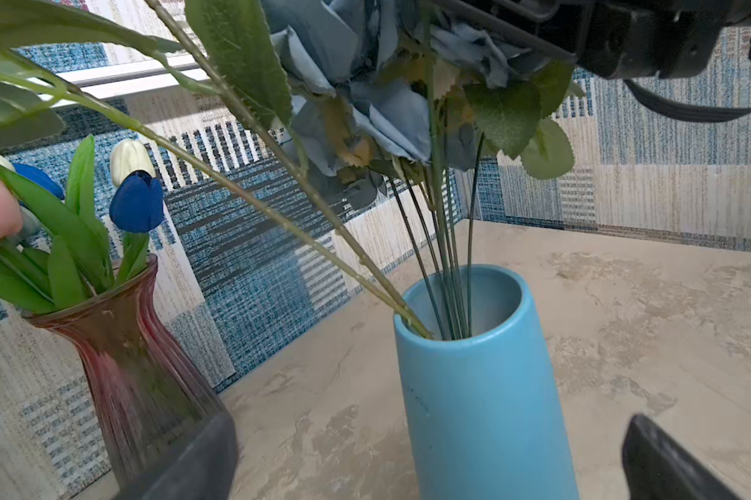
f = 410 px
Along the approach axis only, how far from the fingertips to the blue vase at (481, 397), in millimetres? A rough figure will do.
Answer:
About 60 millimetres.
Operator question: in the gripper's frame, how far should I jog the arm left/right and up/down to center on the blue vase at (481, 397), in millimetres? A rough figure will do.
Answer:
Right 26 millimetres and down 60 millimetres.
